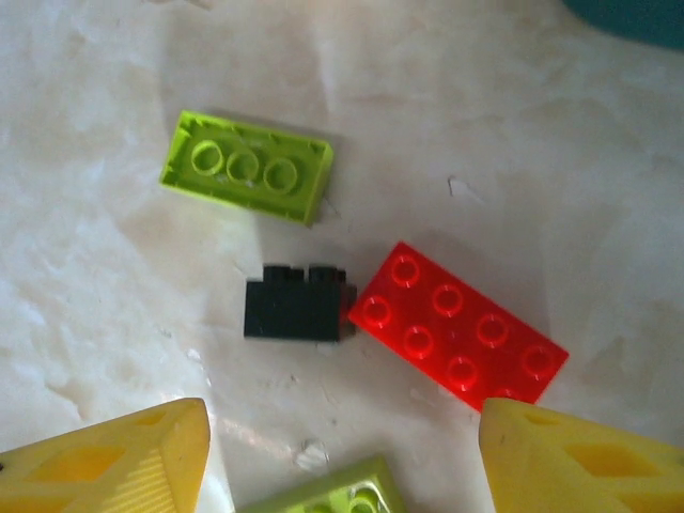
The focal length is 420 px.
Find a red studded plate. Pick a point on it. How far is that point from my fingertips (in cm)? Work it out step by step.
Where the fingertips would meet: pixel (345, 419), depth ≈ 9.3 cm
Red studded plate: pixel (433, 320), depth ≈ 13.1 cm
Forward = object depth - fingertip depth = 13.1 - 9.3 = 3.8 cm
Right of the fingertips ≈ 2.8 cm
Down from the fingertips ≈ -1.7 cm
Distance = √(forward² + right² + down²) = √(3.8² + 2.8² + (-1.7)²) = 5.0 cm
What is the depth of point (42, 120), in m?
0.197
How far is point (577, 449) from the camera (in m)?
0.069
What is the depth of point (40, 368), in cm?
18.6
